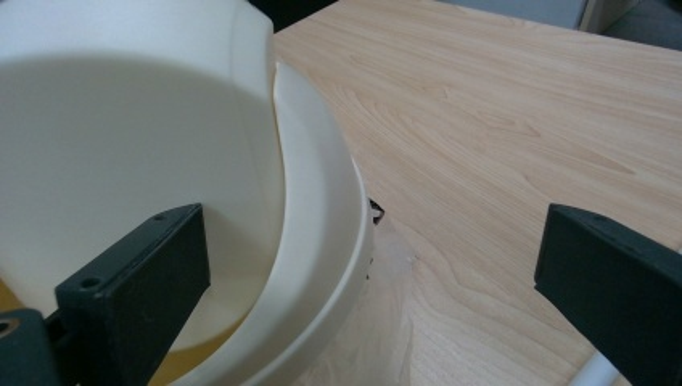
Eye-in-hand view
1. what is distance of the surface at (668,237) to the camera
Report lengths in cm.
Around 22.5 centimeters.
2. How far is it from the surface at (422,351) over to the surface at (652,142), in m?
Straight line: 0.251 meters.
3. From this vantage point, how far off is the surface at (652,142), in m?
0.277 meters.
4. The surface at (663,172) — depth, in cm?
It's about 25.7 centimeters away.
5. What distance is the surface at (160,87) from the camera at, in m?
The depth is 0.087 meters.
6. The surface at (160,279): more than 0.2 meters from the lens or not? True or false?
False.
